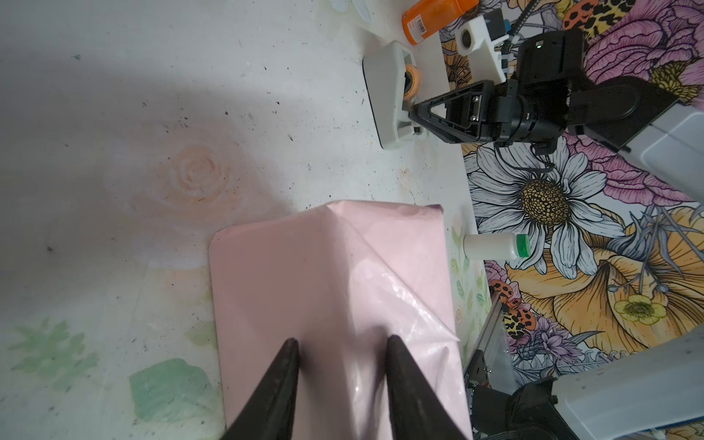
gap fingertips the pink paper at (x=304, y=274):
3.2 centimeters
